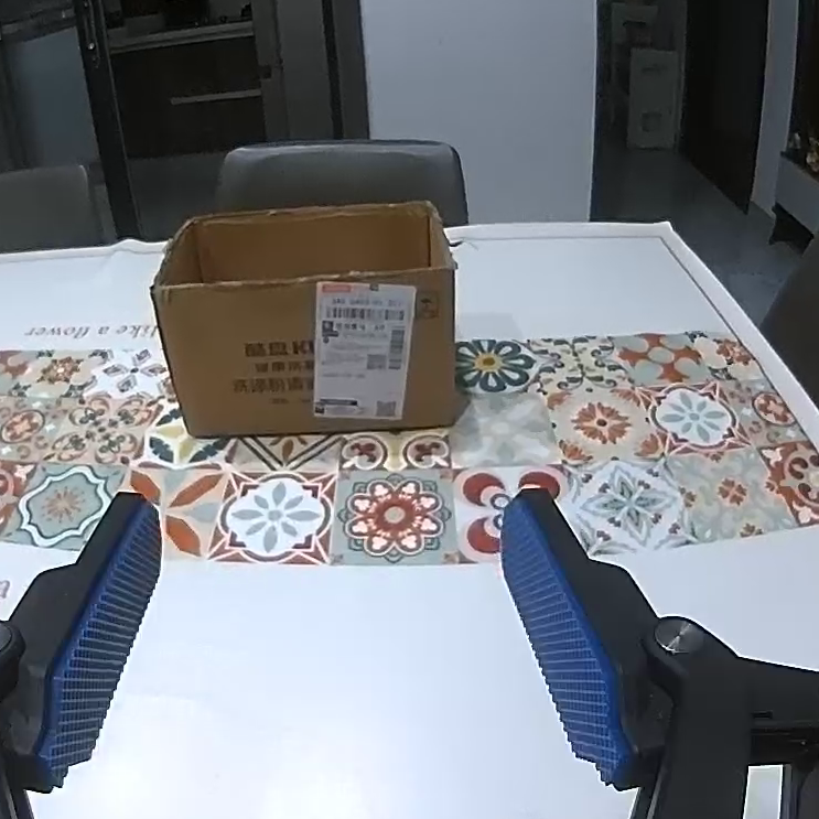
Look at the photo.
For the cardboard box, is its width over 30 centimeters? no
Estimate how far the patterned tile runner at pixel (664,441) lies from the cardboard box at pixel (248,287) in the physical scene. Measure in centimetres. 36.5 centimeters
